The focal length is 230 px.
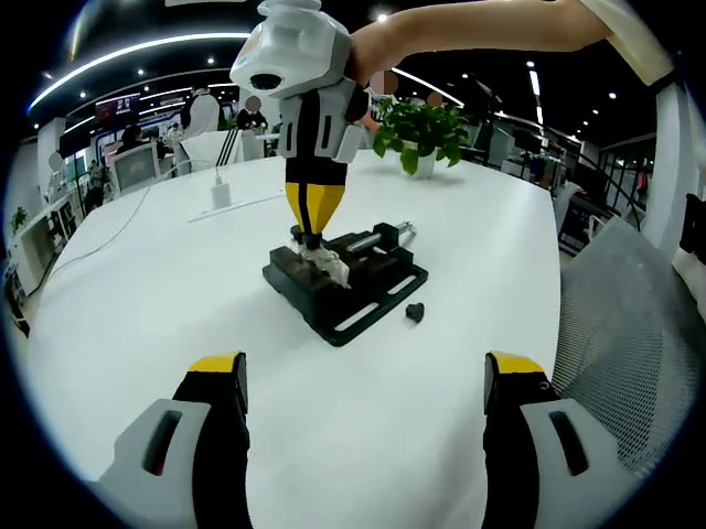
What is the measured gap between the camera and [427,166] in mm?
728

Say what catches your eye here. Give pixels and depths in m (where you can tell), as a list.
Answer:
- potted plant (419, 137): 0.647 m
- white plug (220, 196): 0.398 m
- mesh chair (641, 330)
- dark vise (370, 290): 0.228 m
- clear glass vial (330, 261)

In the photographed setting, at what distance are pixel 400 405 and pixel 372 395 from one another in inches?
0.86

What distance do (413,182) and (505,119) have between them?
5683 millimetres

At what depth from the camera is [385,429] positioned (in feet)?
0.401

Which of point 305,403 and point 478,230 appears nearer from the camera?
point 305,403

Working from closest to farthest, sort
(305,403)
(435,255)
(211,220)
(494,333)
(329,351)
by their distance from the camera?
(305,403)
(329,351)
(494,333)
(435,255)
(211,220)

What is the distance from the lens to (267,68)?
0.347ft

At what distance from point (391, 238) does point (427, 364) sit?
152 mm

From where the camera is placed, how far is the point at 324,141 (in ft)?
0.508

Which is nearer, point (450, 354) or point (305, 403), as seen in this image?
point (305, 403)

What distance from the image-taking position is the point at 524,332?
7.75 inches

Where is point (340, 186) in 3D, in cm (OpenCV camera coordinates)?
(-1.6, -5.5, 17.9)

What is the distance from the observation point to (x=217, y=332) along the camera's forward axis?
0.174 m

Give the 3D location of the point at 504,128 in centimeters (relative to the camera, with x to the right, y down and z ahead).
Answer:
(346.4, -308.2, 420.6)

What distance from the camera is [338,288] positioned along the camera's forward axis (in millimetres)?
195

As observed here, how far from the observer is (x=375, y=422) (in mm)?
126

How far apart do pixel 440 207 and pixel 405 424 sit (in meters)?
0.479
